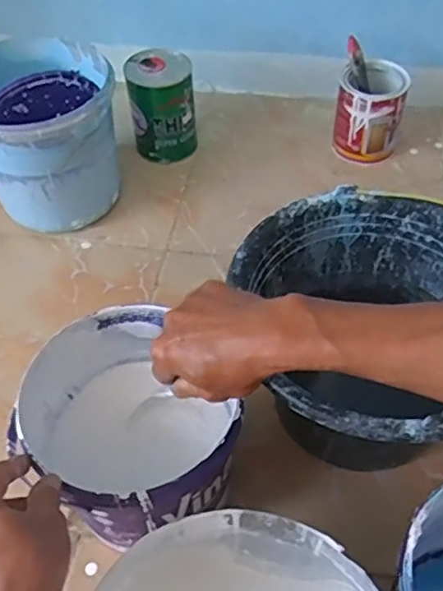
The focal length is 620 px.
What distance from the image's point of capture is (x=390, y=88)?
3.168 ft

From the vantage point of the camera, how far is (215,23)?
1.095 m

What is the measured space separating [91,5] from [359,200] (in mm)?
667

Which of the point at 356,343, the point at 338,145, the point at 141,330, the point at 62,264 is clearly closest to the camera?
the point at 356,343

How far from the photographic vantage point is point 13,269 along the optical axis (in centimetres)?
86.6

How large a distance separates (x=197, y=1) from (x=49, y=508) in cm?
91.7

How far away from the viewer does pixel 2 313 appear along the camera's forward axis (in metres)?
0.814

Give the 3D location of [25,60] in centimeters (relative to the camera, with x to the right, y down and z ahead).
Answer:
(-26.4, -31.8, 86.5)

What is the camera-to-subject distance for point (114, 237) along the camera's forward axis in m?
0.902

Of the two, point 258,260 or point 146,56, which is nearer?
point 258,260

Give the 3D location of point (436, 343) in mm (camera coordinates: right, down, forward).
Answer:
(130, 29, 368)

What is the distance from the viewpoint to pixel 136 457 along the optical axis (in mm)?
643

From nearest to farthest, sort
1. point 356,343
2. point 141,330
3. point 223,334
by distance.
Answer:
point 356,343
point 223,334
point 141,330

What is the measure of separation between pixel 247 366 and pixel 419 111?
77.4 cm

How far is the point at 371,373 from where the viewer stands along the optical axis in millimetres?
392

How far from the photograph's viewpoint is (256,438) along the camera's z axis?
66.7 cm

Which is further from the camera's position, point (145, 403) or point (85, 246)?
point (85, 246)

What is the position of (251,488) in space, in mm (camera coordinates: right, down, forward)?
(30, 197, 625)

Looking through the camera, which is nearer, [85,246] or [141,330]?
[141,330]

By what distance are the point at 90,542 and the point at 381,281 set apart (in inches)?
17.10

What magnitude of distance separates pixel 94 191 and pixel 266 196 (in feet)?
0.833

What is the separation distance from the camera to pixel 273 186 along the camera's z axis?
0.956m

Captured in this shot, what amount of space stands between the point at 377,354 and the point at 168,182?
2.099 feet
